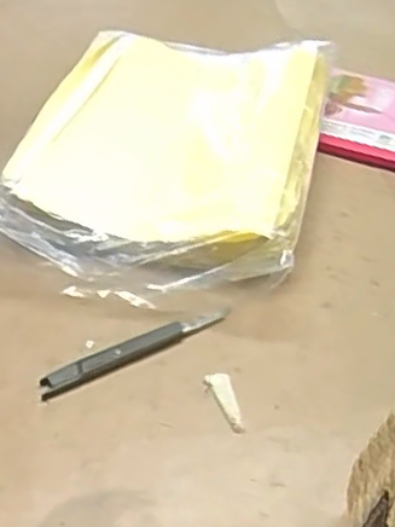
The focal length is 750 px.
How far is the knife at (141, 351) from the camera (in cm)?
61.4
